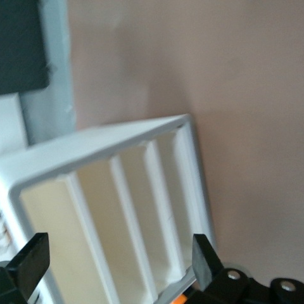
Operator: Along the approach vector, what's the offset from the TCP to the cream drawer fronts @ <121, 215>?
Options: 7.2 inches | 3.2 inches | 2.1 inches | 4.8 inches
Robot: 7.2 inches
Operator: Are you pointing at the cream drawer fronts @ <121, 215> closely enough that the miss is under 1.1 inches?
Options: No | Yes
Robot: No
